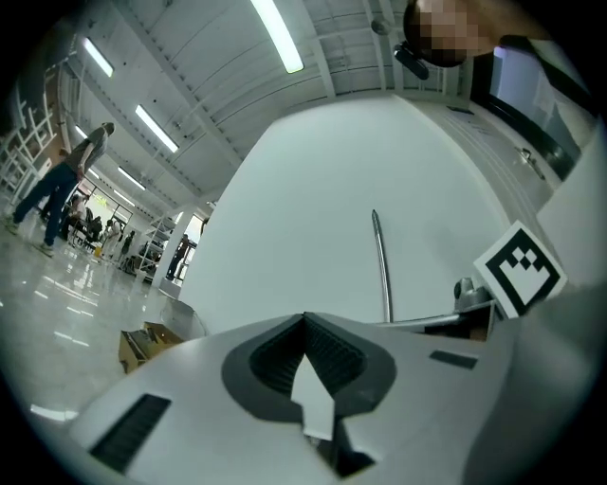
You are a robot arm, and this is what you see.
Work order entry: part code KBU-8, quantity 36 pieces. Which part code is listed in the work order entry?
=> The part code listed is KBU-8.
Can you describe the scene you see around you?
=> I'm looking over a large white tabletop with a thin, pointed metal rod lying on it and a black-and-white square marker at the right. Around it is a big indoor space with a shiny floor, a white beamed ceiling with long strip lights, and a few people in the background on the left. Someone's head, with the face blurred out, is at the top right near a screen.
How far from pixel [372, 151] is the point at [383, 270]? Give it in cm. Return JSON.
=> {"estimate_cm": 59.1}
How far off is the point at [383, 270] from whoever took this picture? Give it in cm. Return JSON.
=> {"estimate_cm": 34.0}
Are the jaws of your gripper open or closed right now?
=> Closed, or nearly so.
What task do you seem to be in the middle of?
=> I seem to be working with the thin metal rod on the white table, perhaps about to pick it up, though the exact task isn't clear.
